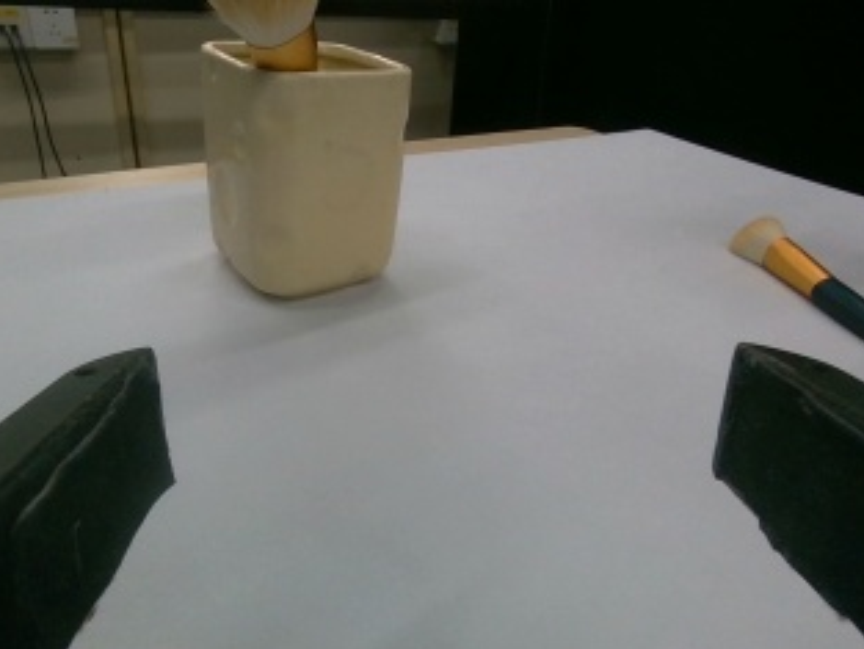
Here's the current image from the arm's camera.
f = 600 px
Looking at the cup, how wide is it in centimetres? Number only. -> 9.6
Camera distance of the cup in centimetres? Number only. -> 26.2
